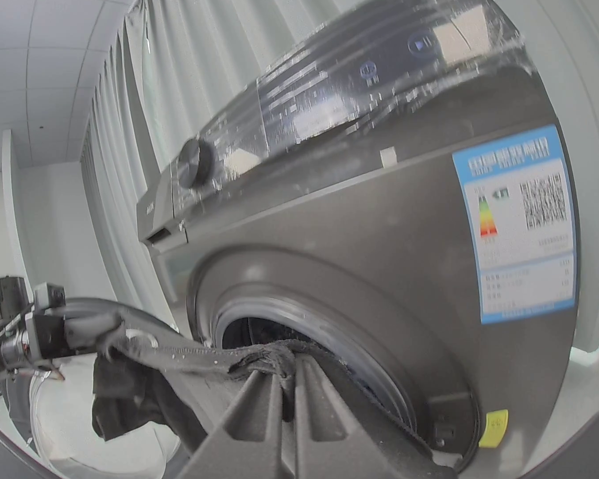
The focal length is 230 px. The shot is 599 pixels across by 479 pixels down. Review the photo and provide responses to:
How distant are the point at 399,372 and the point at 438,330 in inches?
2.62

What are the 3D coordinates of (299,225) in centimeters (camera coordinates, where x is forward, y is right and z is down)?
(19.2, 0.0, -1.2)

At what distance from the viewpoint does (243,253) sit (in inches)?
10.16

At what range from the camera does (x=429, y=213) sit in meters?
0.13

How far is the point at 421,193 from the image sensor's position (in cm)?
13.3

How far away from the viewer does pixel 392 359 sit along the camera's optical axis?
188 mm

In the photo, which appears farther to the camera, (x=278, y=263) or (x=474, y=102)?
(x=278, y=263)

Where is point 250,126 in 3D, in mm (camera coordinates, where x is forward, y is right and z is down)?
(189, -43, -101)

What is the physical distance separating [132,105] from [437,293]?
213.2 centimetres

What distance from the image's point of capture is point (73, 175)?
117.47 inches

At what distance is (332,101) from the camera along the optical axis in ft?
0.46

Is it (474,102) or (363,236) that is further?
(363,236)

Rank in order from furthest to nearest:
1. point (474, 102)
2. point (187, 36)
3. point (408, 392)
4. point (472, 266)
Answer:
point (187, 36), point (408, 392), point (472, 266), point (474, 102)

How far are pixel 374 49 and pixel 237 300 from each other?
0.30 meters

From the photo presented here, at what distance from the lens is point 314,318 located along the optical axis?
222 millimetres

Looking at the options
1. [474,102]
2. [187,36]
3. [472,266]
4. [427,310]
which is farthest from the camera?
[187,36]

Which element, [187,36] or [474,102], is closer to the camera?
[474,102]

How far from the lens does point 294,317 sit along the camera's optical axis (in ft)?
0.76

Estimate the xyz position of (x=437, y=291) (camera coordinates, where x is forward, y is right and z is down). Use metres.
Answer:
(0.144, 0.095, 0.036)

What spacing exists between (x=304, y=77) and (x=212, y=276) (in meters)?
0.27

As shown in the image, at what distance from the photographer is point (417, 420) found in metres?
0.18

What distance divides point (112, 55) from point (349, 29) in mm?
2884

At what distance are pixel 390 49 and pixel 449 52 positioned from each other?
0.04 metres
